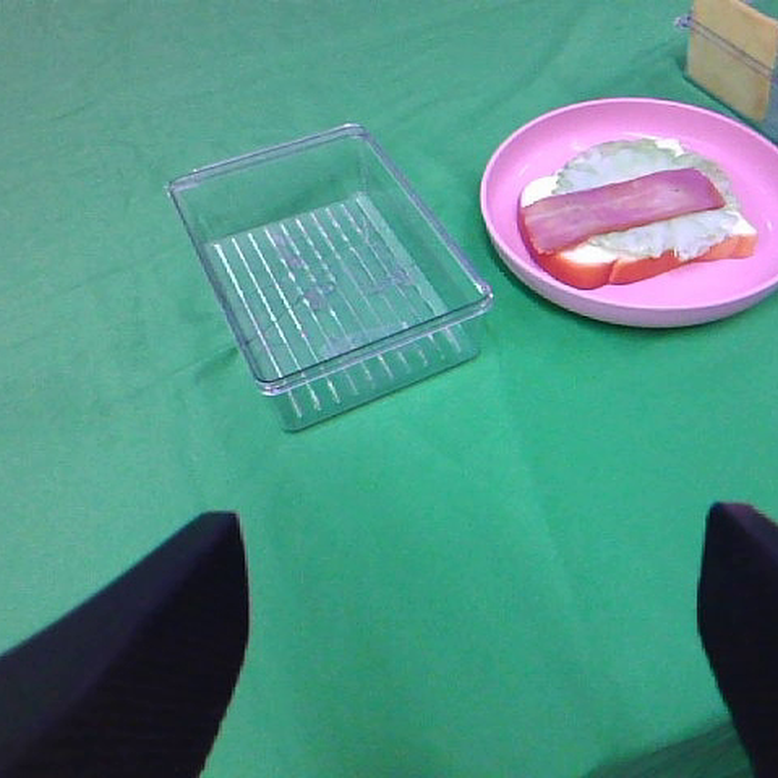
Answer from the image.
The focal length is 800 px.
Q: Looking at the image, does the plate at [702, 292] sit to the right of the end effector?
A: yes
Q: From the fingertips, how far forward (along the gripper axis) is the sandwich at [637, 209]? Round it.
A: It's 16 in.
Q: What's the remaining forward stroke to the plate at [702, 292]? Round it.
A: Approximately 15 in.
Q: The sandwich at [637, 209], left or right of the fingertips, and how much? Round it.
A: 4 in to the right to line up with the sandwich at [637, 209].
